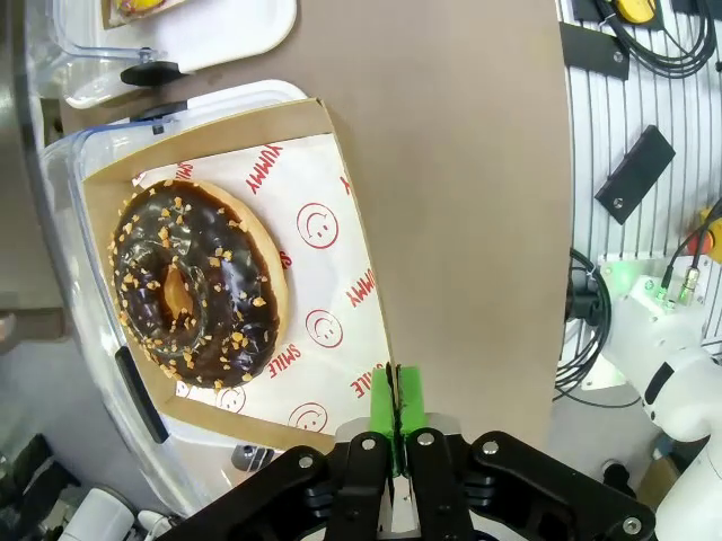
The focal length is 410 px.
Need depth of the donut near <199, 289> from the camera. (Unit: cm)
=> 14.5 cm
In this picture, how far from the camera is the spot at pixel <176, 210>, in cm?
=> 14.1 cm
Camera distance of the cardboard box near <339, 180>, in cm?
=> 14.7 cm
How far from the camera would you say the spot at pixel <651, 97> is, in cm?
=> 44.1 cm
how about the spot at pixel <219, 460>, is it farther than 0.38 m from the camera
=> yes
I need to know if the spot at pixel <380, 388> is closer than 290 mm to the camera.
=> yes
